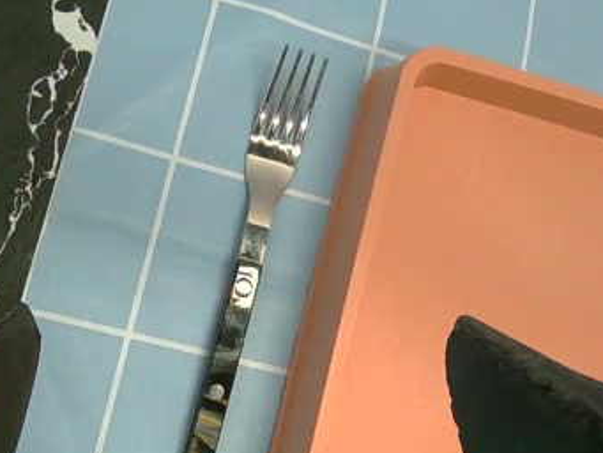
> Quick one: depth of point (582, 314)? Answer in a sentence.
The distance between the camera and point (582, 314) comes out to 0.343 m.
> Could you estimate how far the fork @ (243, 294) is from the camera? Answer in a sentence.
The fork @ (243, 294) lies at roughly 0.301 m from the camera.
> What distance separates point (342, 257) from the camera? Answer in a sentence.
In camera coordinates, point (342, 257) has a depth of 0.301 m.
